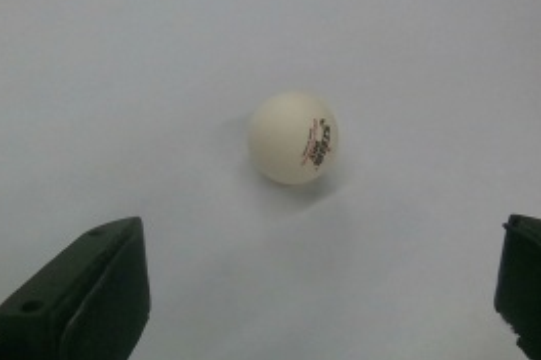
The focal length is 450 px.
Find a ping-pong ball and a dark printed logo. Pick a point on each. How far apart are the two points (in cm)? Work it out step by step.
Ping-pong ball: pixel (292, 125), depth ≈ 17.8 cm
Dark printed logo: pixel (316, 150), depth ≈ 18.0 cm
Offset in the image plane ≈ 1.4 cm
Depth offset = 18.0 − 17.8 = 0.2 cm
Straight-line distance = √(offset in the image plane² + depth offset²) = √(1.4² + 0.2²) = 1.4 cm
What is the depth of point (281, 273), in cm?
18.4
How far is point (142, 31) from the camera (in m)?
0.249
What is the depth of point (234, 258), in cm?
18.5
